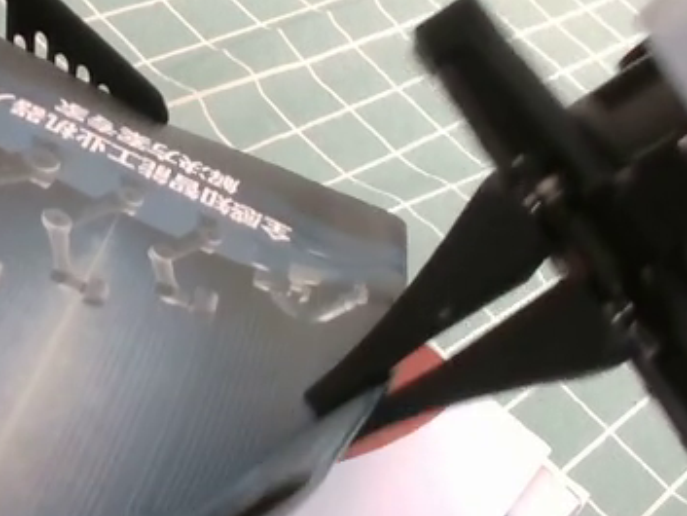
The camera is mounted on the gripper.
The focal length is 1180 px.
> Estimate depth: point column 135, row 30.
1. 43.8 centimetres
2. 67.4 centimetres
2
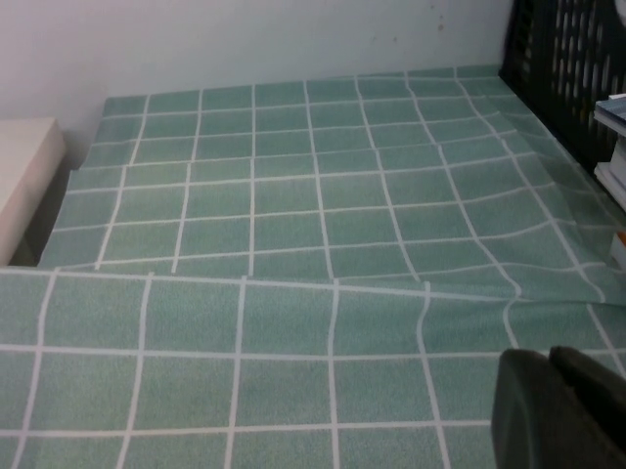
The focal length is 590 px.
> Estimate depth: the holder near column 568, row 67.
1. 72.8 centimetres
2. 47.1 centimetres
2
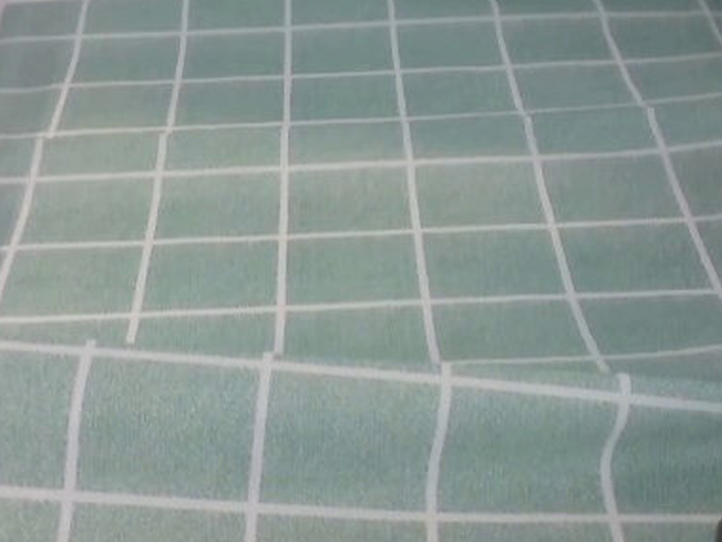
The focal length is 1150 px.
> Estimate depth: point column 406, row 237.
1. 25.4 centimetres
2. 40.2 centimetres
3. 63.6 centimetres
2
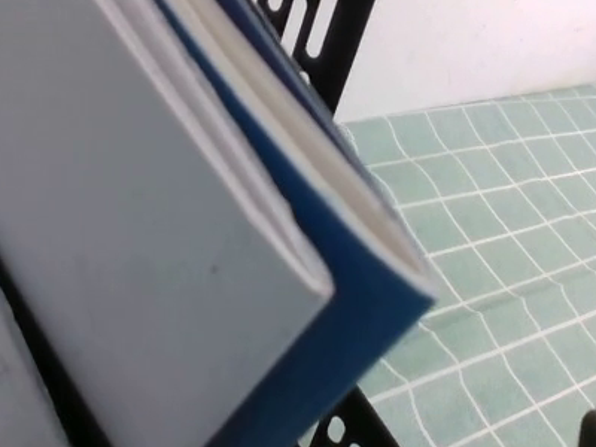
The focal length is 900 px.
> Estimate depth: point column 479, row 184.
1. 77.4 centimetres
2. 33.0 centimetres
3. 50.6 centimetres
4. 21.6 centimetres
1
